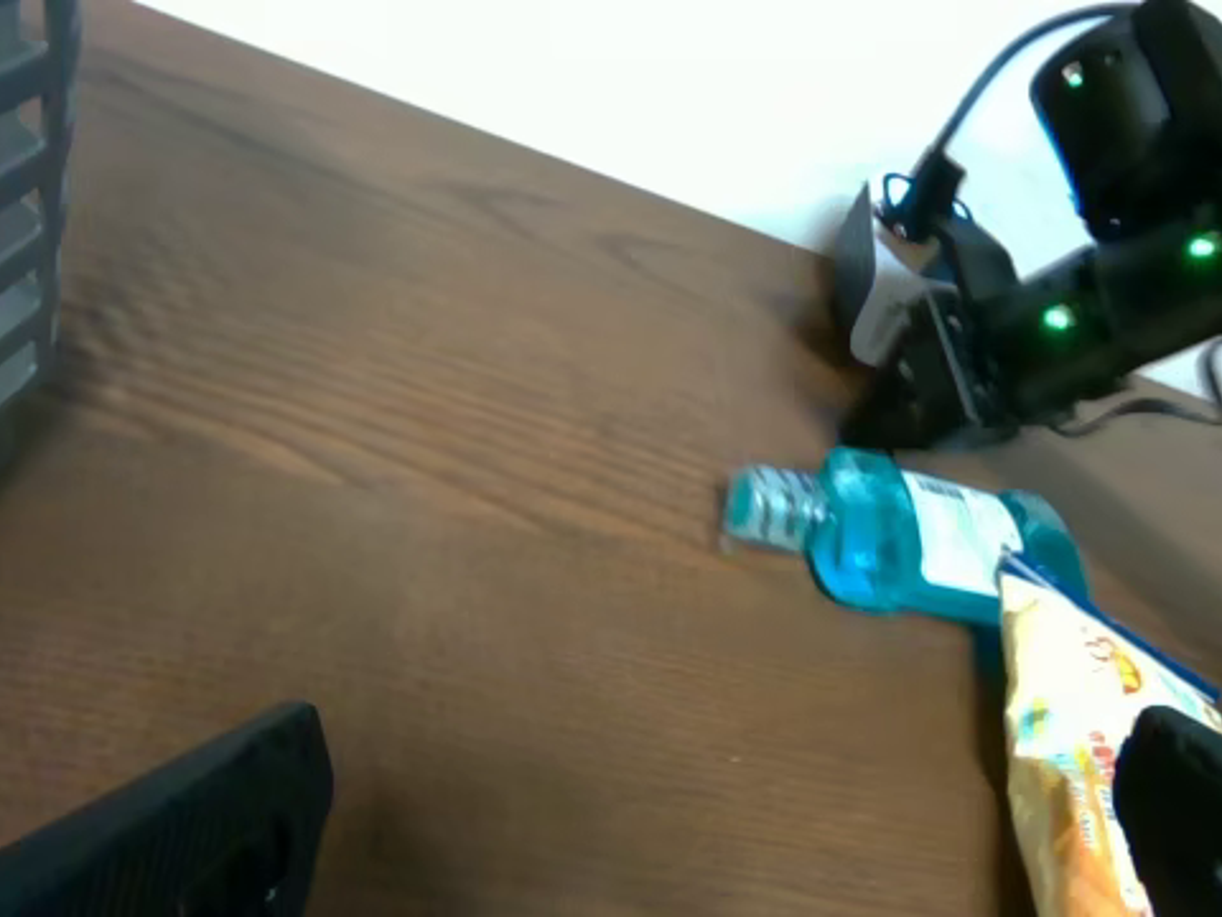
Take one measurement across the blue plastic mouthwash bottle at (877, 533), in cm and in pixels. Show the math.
Actual size: about 16.7 cm
Opposite edges: (728, 494), (1085, 588)
Size in pixels = sqrt((1085 - 728)^2 + (588 - 494)^2) = 369 px
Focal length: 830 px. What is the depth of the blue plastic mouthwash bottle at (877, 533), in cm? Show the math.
Distance = focal length * actual size / size in pixels = 830 * 16.7 / 369 = 37.6 cm
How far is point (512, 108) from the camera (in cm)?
54.9
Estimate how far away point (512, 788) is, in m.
0.240
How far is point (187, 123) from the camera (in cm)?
42.0
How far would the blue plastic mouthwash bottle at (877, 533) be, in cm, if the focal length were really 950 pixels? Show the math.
Distance = focal length * actual size / size in pixels = 950 * 16.7 / 369 = 43.0 cm
